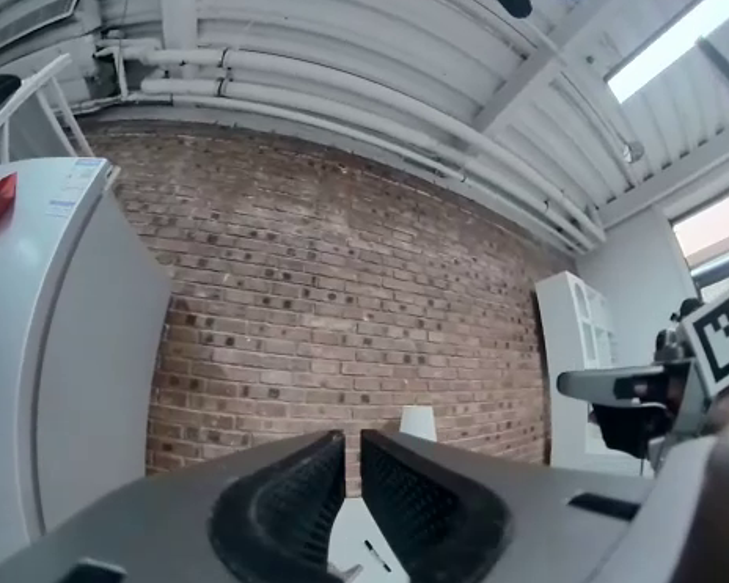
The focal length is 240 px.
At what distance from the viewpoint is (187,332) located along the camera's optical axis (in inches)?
29.23

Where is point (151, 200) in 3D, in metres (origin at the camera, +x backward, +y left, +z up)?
(-0.841, 0.983, 0.452)

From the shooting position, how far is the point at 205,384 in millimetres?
706

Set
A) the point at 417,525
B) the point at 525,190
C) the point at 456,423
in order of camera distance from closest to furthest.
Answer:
the point at 417,525, the point at 456,423, the point at 525,190

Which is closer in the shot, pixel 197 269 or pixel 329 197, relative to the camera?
pixel 197 269

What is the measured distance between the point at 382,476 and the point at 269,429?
0.855 m

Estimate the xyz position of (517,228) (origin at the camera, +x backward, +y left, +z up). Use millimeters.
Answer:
(-1881, -1339, 564)

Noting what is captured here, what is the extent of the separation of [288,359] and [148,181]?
3.688 feet

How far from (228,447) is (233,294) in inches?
22.75

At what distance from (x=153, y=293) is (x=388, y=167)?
1.465 meters

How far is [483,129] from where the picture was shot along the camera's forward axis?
52.96 inches

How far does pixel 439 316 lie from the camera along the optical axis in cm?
119.5

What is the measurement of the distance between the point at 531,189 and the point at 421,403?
183.4 centimetres

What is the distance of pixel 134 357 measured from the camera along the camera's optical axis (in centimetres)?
47.9

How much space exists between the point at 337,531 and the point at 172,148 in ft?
6.100

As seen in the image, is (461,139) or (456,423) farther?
(461,139)

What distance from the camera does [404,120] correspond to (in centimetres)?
134.0

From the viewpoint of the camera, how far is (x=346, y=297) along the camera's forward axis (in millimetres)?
1038

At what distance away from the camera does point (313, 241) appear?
3.529ft

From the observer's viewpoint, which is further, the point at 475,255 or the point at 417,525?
the point at 475,255

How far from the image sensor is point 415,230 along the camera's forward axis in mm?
1351

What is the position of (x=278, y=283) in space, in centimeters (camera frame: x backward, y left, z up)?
(-94.4, 35.4, 3.6)

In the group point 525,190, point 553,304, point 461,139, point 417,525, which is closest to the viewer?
point 417,525
